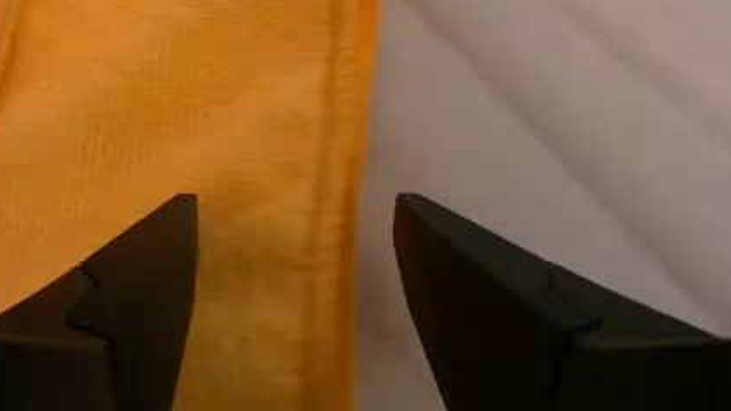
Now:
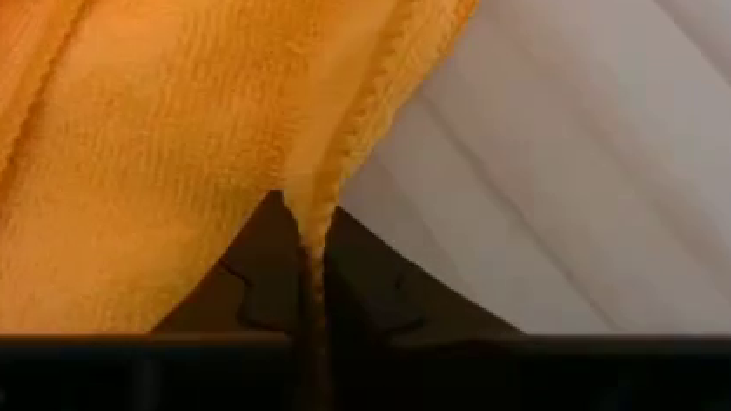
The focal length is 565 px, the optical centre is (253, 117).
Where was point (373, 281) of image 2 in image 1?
on the gripper
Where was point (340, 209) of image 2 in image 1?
on the gripper
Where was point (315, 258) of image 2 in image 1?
on the gripper
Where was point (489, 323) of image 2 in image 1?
on the gripper
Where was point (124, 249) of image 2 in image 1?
out of view
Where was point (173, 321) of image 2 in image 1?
on the gripper
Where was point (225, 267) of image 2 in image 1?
on the gripper
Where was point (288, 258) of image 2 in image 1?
on the gripper
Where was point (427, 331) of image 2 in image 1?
on the gripper
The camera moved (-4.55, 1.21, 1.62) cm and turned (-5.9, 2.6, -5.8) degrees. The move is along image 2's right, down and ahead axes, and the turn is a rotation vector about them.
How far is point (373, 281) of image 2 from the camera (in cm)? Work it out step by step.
In image 1: it moves with the camera, so can't triangulate
Estimated depth ≈ 7.1 cm
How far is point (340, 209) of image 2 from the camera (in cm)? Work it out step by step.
In image 1: it moves with the camera, so can't triangulate
Estimated depth ≈ 9.7 cm
